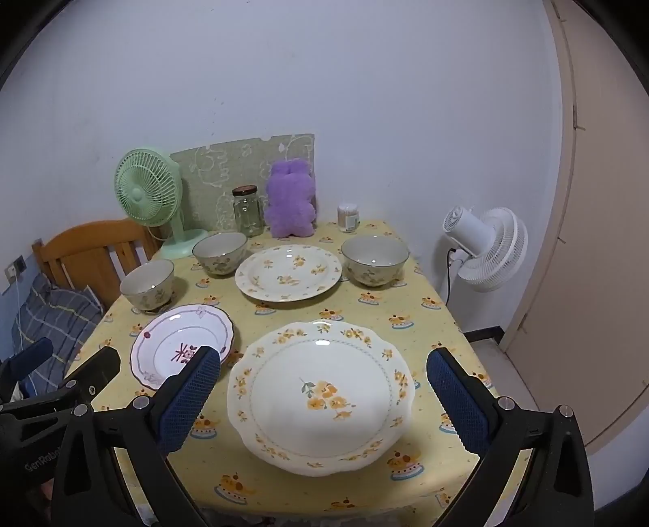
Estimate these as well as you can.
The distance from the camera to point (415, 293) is 17.7 inches.
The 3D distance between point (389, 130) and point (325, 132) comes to 7.4 inches.
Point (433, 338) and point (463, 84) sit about 31.1 inches from each other.
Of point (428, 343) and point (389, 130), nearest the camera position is point (428, 343).
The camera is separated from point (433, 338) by 13.8 inches.
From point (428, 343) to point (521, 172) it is 34.5 inches.
